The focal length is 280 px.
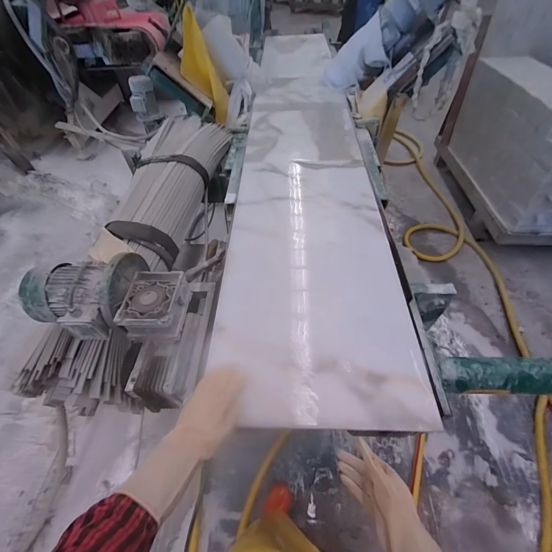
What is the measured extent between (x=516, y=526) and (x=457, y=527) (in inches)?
7.60

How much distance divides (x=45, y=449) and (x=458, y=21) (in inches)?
95.36

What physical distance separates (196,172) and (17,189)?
192.4cm

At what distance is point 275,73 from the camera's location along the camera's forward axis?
65.10 inches

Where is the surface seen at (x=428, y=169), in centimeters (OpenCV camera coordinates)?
(124.4, -86.7, 231.8)

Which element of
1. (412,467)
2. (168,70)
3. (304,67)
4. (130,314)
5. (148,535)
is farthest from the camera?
(304,67)

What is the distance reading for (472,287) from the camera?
1.605 metres

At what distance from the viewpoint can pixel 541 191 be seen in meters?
1.341

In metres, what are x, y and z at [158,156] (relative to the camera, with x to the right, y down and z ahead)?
(-0.476, -0.483, 1.152)

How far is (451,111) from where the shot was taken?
2.012 metres

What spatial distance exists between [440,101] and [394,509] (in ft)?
5.419

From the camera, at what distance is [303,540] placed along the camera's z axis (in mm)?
854

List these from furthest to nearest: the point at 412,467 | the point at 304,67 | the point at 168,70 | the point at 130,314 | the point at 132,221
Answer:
1. the point at 304,67
2. the point at 168,70
3. the point at 412,467
4. the point at 132,221
5. the point at 130,314

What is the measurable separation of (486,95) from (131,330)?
2.259m

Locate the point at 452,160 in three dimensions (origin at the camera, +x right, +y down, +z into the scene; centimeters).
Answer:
(128.7, -84.4, 207.6)

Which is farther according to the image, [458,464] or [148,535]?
[458,464]

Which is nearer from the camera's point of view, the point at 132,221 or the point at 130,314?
the point at 130,314

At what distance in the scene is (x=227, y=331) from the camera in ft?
2.215

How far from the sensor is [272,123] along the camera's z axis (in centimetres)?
128.9

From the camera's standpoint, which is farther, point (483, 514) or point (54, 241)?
point (54, 241)

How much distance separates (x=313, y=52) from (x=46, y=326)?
2.070 m

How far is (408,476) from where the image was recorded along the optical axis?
1098 mm

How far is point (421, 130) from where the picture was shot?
2.242 metres
